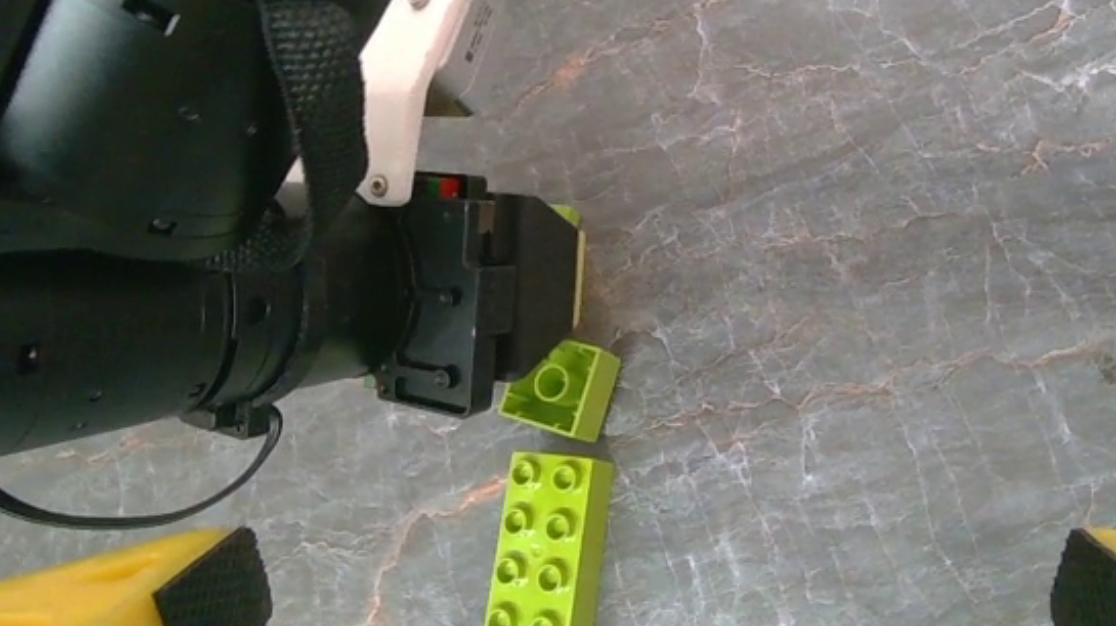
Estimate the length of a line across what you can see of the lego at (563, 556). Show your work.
Real span ≈ 3.5 cm
Edge pixels: (499, 546), (600, 563)
Apparent span = √((600 − 499)² + (563 − 546)²) = 102 px
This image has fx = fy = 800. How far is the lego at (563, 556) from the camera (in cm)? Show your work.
Depth = focal length × real span ÷ apparent span = 800 × 3.5 ÷ 102 = 27.5 cm
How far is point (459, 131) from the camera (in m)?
0.363
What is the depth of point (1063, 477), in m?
0.236
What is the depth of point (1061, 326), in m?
0.250
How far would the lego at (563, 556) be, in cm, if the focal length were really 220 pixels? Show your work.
Depth = focal length × real span ÷ apparent span = 220 × 3.5 ÷ 102 = 7.5 cm
